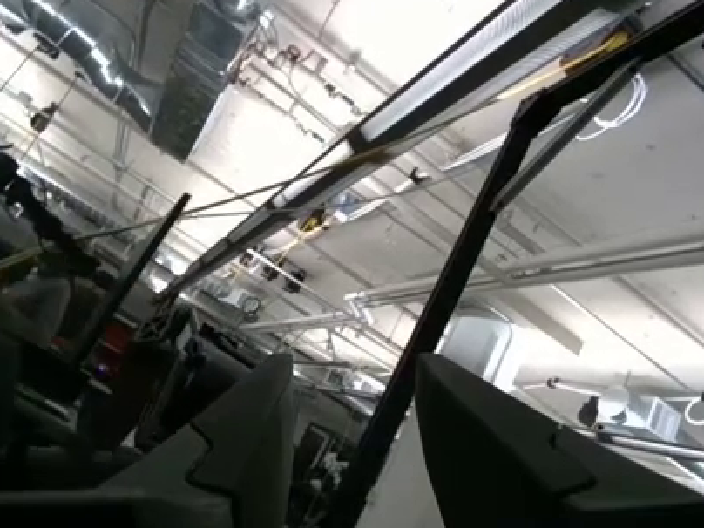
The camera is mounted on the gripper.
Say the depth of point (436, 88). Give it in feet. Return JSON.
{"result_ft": 6.2}

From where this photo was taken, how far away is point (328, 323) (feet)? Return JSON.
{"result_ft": 18.4}

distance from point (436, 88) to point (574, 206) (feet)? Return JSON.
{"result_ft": 5.2}

